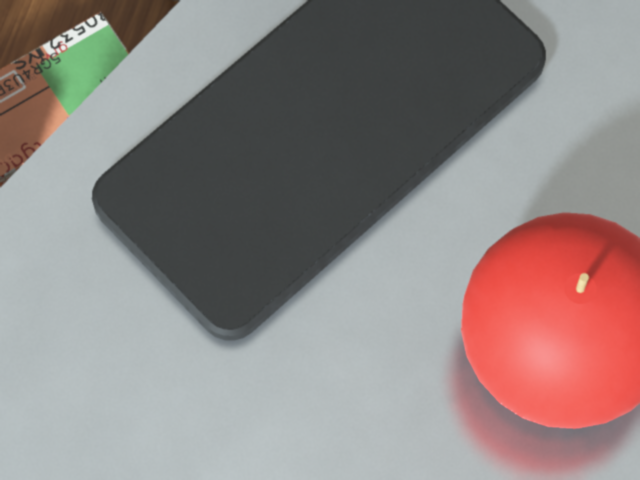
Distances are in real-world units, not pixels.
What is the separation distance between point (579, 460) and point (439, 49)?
14.4cm

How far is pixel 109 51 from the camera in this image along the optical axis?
1367 millimetres

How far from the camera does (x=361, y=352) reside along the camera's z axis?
2.331ft

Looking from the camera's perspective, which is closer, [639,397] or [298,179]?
[639,397]

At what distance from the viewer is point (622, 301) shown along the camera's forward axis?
65.4 centimetres

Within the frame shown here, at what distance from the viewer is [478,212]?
72.7 centimetres

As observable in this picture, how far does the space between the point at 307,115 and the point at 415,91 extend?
37mm

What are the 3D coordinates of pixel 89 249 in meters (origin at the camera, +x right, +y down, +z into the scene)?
(-0.075, 0.003, 0.722)

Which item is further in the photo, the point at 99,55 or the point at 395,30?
the point at 99,55

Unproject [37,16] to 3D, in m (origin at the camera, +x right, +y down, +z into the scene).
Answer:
(-0.185, -0.146, 1.458)

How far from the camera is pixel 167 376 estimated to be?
0.707 m

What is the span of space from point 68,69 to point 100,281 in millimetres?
660

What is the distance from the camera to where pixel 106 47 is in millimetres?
1368

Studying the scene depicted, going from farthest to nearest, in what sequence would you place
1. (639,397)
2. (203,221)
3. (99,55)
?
(99,55) > (203,221) > (639,397)

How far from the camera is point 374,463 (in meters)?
0.698

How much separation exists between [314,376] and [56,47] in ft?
2.290

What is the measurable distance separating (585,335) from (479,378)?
0.043m

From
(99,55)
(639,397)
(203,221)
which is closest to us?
(639,397)

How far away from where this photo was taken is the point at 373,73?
73.4 centimetres

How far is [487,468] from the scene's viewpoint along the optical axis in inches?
27.46

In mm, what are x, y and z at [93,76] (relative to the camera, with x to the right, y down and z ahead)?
(-138, -100, 1361)

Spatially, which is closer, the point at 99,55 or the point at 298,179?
the point at 298,179

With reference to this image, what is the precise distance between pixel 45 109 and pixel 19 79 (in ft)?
0.085
